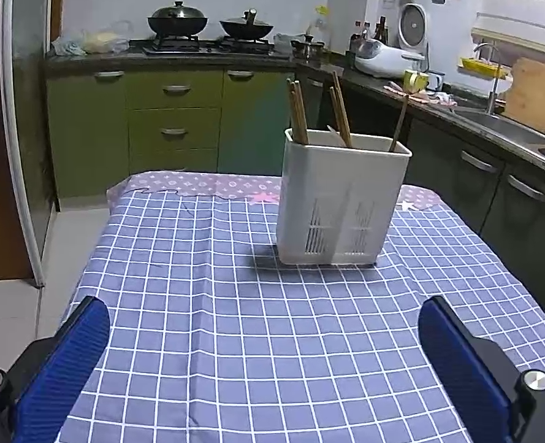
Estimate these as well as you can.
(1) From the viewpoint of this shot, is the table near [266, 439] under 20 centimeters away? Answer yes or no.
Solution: No.
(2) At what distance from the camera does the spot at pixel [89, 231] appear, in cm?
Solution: 170.2 centimeters.
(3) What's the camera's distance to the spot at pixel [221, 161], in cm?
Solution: 201.6 centimeters.
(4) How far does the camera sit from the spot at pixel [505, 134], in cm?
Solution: 102.6 centimeters.
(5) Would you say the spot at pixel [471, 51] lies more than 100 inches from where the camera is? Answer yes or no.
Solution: No.
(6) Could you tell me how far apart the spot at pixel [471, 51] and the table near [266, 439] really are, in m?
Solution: 1.863 meters.
